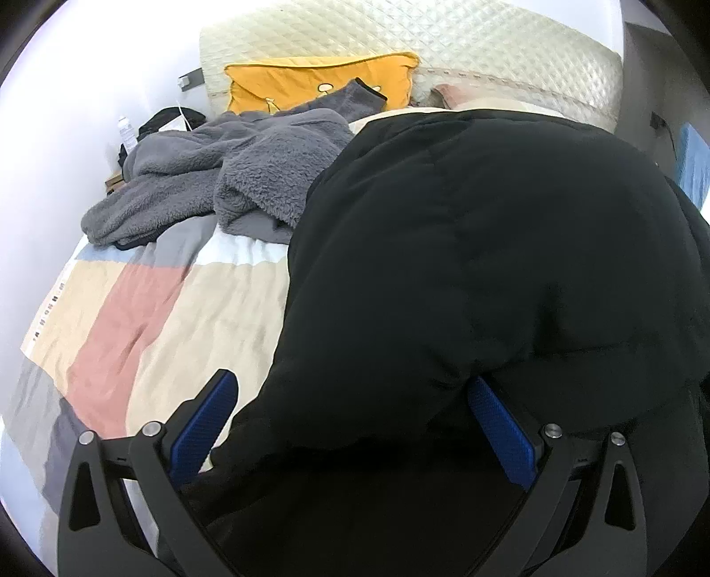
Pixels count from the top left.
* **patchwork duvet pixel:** (x=133, y=310)
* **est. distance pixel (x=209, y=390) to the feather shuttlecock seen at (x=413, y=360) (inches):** Not in frame
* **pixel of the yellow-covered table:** Not visible
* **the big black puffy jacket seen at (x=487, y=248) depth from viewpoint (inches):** 3.4
